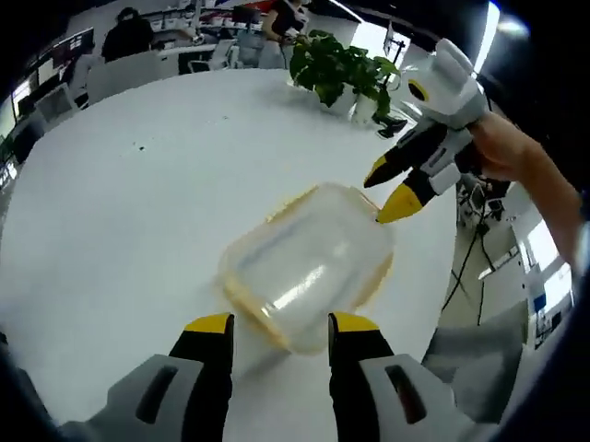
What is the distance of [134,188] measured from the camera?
0.222 metres

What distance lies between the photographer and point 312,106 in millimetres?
575

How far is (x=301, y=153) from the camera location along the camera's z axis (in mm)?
371

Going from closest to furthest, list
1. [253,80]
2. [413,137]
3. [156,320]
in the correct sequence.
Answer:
[156,320] < [413,137] < [253,80]

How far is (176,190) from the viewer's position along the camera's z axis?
0.243m

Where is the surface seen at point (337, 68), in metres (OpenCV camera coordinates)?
(0.136, -0.443, 0.419)

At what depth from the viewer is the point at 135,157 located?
0.842ft

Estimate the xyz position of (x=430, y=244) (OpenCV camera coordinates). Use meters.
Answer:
(0.289, 0.044, 0.328)

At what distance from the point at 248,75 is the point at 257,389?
103.2 centimetres

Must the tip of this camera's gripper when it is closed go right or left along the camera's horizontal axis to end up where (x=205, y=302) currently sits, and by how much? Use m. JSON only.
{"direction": "left", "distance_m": 0.084}

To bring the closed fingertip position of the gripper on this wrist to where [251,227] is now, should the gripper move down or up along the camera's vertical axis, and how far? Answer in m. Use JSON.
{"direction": "up", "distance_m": 0.044}

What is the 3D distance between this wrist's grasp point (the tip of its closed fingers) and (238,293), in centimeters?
8.2

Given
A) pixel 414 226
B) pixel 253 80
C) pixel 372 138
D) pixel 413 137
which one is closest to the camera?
pixel 413 137

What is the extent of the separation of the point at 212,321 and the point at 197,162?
10.62 inches

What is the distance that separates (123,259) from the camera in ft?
0.542

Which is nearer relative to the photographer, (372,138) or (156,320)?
(156,320)

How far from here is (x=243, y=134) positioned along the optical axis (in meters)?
0.362

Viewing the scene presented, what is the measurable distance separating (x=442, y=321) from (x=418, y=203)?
5.540 feet

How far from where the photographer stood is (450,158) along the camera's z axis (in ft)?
0.409

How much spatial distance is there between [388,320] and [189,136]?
45.8 cm

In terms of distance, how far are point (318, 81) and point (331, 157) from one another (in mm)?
320

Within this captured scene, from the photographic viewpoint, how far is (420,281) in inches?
10.50

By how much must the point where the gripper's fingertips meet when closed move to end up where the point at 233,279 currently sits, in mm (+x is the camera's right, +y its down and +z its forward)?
(-56, 8, 67)

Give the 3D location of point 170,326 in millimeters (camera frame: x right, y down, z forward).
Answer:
(-119, 102, 146)

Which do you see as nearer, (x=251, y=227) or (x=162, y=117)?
(x=251, y=227)

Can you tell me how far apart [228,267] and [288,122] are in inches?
15.45
